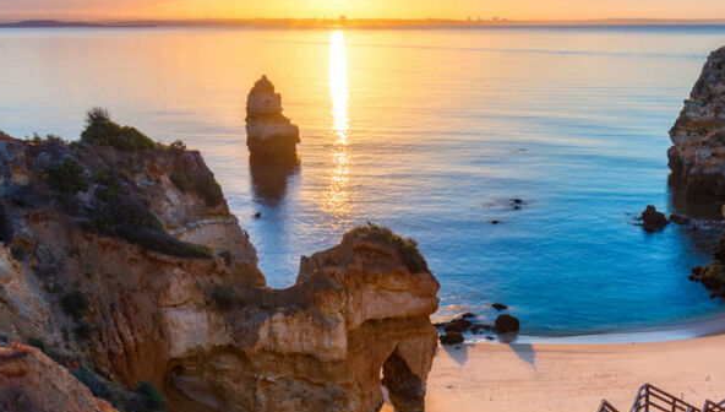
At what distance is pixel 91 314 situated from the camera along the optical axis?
23.0m

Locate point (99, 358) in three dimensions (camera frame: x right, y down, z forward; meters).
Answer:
(-7.41, 4.47, 22.59)

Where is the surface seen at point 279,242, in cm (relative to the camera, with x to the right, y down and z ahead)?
(-645, 308, 6244)

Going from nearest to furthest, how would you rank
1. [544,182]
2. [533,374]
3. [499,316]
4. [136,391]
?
1. [136,391]
2. [533,374]
3. [499,316]
4. [544,182]

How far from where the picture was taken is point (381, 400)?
2798 cm

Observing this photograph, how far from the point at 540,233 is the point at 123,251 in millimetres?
40333

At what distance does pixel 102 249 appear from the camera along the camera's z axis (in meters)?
24.2

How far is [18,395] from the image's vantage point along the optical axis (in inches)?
552

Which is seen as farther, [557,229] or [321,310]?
[557,229]

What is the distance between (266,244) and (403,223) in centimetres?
1157

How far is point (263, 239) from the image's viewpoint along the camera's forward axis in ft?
208

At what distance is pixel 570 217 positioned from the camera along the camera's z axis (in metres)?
62.4

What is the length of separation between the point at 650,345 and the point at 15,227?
92.7ft

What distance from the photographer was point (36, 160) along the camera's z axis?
1006 inches

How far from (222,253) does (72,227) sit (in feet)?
14.7

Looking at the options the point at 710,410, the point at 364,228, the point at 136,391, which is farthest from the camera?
the point at 364,228

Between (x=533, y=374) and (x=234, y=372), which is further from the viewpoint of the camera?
(x=533, y=374)

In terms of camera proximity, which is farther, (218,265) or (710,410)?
(218,265)

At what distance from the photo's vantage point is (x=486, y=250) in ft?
181

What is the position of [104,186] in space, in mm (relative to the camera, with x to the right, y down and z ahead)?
(-7957, -488, 25421)

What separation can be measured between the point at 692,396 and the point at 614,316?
13.8 meters

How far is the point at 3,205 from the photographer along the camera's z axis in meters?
23.4

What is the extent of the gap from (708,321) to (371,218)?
33.5 meters
